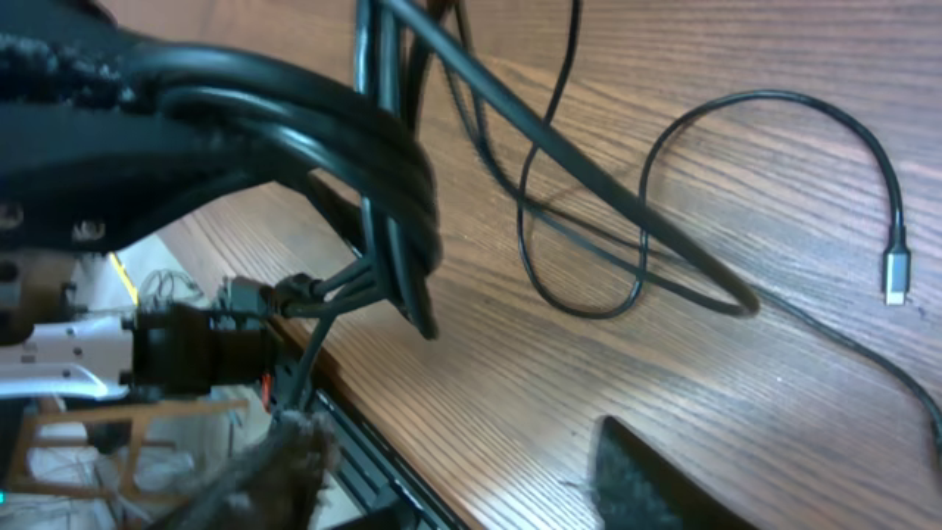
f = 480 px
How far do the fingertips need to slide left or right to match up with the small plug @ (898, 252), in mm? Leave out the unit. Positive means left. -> -237
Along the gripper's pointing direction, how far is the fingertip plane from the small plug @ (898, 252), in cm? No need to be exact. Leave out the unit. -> 17
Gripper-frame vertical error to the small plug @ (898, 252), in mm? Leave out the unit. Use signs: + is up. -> -32
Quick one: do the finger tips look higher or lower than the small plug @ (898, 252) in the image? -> lower
